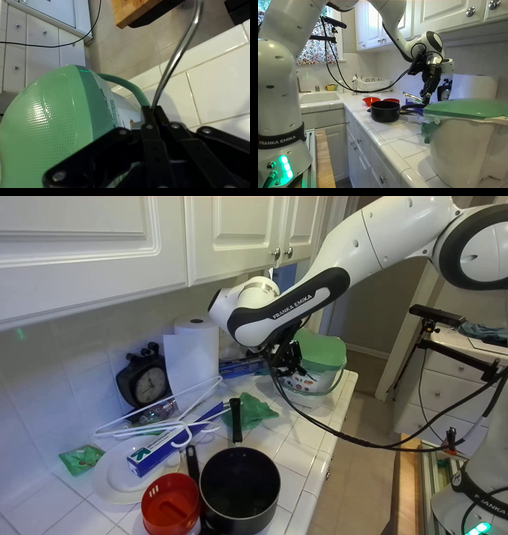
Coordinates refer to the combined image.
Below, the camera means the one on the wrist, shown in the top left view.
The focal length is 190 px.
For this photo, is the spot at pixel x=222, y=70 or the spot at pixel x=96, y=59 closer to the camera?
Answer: spot at pixel x=222, y=70
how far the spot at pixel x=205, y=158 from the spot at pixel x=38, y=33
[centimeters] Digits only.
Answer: 190
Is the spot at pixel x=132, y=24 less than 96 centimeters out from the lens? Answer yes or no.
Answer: yes
